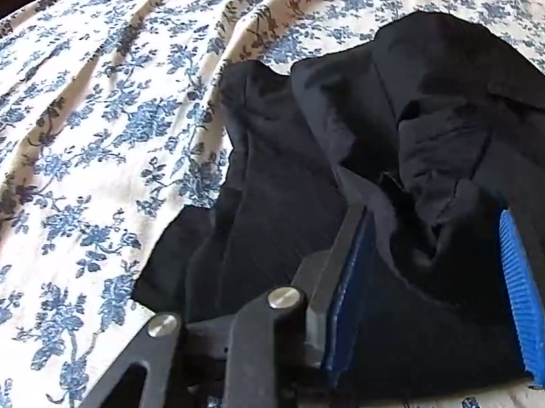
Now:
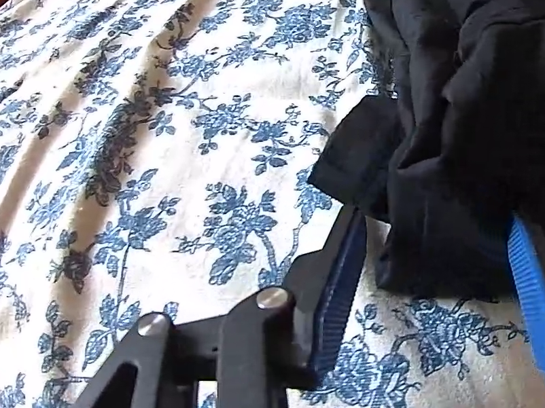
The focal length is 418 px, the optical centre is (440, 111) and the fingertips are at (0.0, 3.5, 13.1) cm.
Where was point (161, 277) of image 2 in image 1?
[2, 359]
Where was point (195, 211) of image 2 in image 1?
[31, 306]
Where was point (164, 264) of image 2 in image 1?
[6, 348]
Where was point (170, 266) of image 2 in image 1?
[9, 350]
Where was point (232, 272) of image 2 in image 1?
[45, 361]
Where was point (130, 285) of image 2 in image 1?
out of view
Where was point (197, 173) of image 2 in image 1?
[37, 272]
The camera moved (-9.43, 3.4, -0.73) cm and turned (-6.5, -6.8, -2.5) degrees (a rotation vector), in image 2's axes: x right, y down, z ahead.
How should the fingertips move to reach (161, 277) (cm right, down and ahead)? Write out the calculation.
Match in image 1: (2, 359)
Lens distortion: too large to triangulate
Depth by eye ≈ 12.8 cm
Right of the camera ≈ -11.0 cm
Down from the camera ≈ 6.6 cm
Offset = (right, down, depth) - fingertips = (-11.0, 6.6, 12.8) - (0.0, 3.5, 13.1) = (-11.0, 3.1, -0.3) cm
Between the fingers? no
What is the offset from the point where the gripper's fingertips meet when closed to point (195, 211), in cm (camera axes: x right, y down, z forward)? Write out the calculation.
Match in image 1: (31, 306)
Lens distortion: too large to triangulate
Depth by eye ≈ 16.1 cm
Right of the camera ≈ -11.1 cm
Down from the camera ≈ 4.5 cm
Offset = (right, down, depth) - fingertips = (-11.1, 4.5, 16.1) - (0.0, 3.5, 13.1) = (-11.1, 1.0, 3.0) cm
Between the fingers? no
